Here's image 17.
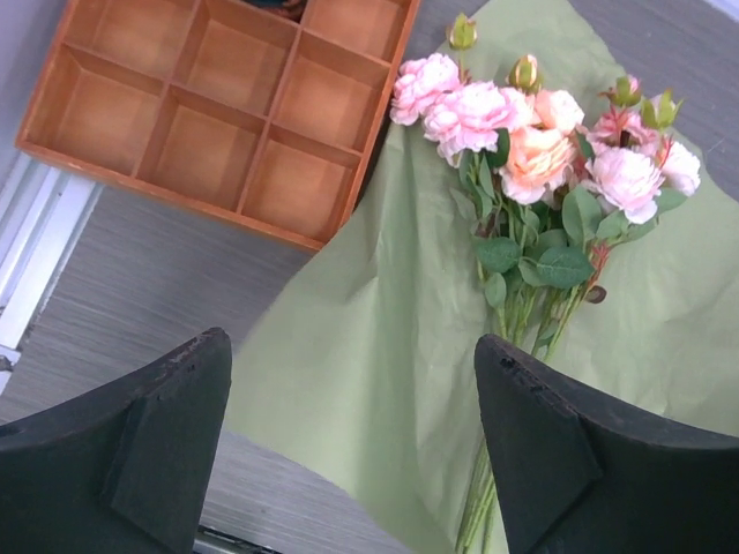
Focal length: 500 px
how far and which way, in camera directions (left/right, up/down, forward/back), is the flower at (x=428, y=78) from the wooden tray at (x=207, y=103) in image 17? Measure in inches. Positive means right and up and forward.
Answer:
(+7.3, +1.0, +0.4)
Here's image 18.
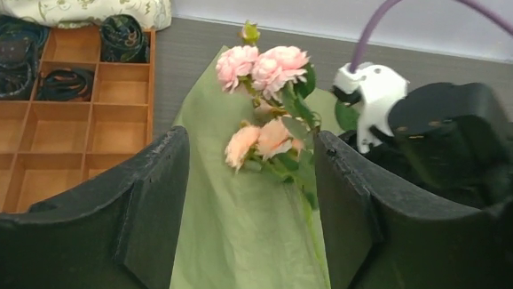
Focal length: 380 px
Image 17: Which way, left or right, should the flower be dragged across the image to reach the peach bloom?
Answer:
right
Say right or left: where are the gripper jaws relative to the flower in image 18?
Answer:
right
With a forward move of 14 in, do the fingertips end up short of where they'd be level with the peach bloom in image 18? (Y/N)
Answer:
N
